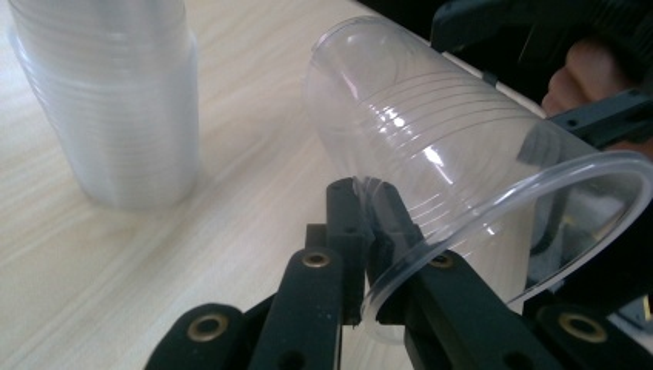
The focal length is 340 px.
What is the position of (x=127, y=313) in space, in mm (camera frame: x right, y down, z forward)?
(-101, 65, 167)

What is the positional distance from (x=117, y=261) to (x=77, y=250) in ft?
0.070

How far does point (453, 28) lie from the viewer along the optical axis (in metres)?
0.167

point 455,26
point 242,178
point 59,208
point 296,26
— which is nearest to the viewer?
point 455,26

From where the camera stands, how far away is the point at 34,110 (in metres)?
0.223

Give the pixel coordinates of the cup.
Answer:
(453, 154)

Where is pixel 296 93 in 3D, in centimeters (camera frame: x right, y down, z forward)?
(-2.8, -8.6, 31.3)

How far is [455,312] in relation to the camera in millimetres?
56

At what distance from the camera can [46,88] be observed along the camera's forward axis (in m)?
0.133

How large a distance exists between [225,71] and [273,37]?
87 millimetres

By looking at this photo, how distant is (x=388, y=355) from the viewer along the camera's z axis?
7.52 inches

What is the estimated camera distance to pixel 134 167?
0.173 meters

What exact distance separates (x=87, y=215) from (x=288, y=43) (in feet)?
0.849

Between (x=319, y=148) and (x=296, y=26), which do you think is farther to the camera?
(x=296, y=26)

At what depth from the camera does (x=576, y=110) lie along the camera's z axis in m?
0.106

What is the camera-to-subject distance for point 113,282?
0.174m

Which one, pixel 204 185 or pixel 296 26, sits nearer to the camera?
pixel 204 185

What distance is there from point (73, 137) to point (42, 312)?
0.084 meters
